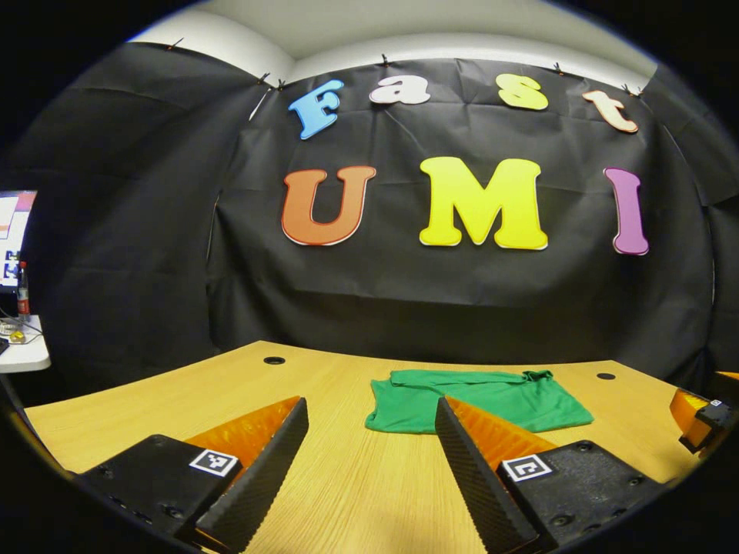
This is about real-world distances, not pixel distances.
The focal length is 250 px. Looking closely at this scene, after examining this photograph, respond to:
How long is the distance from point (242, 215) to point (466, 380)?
2.730 ft

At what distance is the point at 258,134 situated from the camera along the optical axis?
29.12 inches

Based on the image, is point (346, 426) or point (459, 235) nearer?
point (346, 426)

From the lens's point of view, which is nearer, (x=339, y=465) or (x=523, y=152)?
(x=339, y=465)

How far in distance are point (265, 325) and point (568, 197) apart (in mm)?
1001

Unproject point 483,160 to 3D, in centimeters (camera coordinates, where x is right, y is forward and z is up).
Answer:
(32.4, 58.2, 38.2)

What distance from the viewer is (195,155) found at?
1.963ft

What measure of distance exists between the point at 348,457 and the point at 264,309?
0.582 m

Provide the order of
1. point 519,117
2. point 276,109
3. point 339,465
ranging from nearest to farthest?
point 339,465
point 519,117
point 276,109

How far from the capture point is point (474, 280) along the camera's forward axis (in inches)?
22.96

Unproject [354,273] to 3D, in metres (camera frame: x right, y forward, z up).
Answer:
(-0.041, 0.668, 0.011)

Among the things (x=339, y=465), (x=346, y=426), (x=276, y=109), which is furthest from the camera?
(x=276, y=109)

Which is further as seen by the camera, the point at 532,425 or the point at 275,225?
the point at 275,225

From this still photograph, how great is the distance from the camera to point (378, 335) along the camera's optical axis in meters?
0.640

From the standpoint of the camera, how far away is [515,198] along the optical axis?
551mm

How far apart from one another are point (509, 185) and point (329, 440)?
754mm

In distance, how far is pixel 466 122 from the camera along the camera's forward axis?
0.596m

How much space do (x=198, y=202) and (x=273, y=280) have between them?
42.6 cm

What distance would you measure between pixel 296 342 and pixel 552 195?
883 mm

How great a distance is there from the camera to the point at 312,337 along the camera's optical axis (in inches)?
26.73

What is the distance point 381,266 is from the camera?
0.655 metres

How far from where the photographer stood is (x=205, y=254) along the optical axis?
714mm

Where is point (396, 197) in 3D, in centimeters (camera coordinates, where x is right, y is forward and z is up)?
(7.5, 66.9, 25.9)
